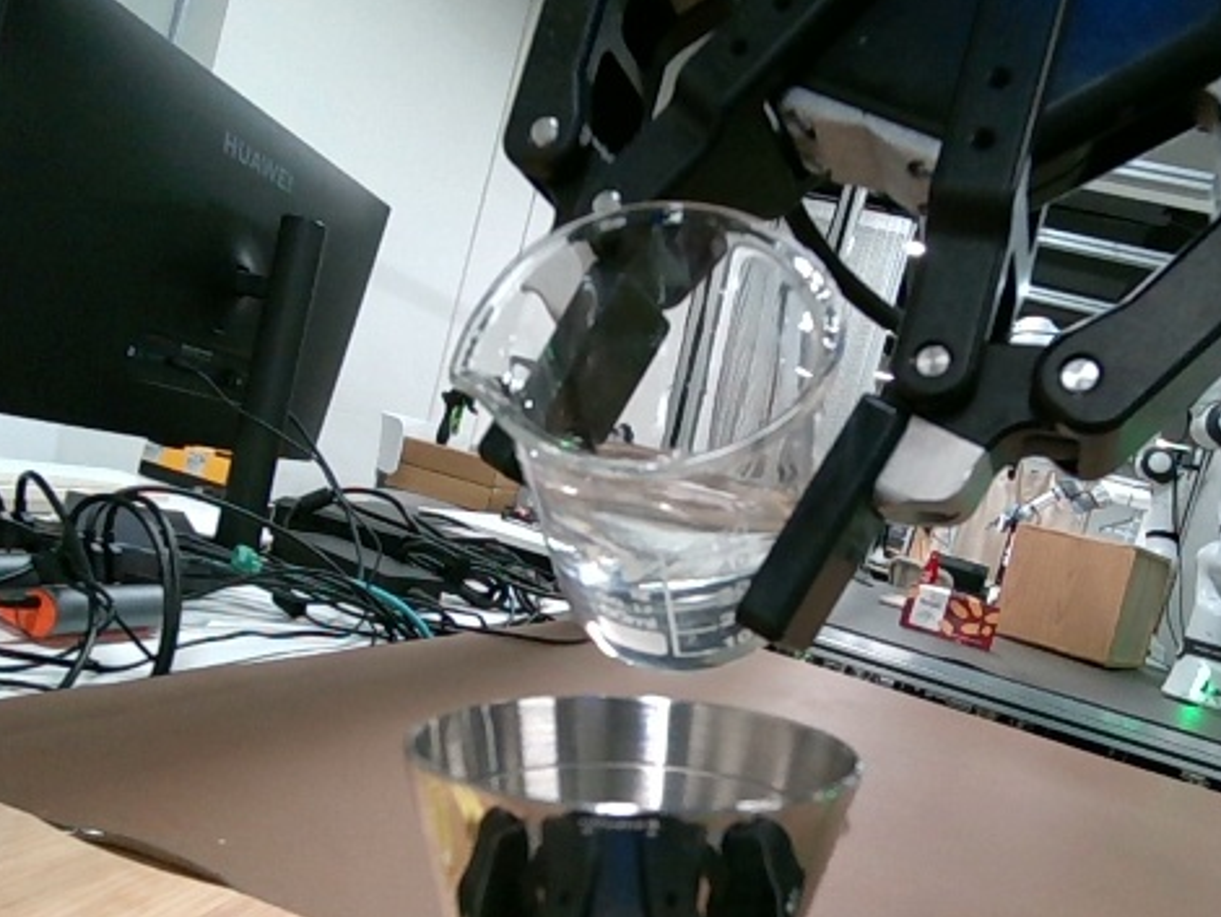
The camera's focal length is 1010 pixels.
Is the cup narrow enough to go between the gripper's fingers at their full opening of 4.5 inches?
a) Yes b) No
a) Yes

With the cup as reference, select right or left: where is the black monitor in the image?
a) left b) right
a) left

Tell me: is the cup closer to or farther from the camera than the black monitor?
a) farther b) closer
b) closer

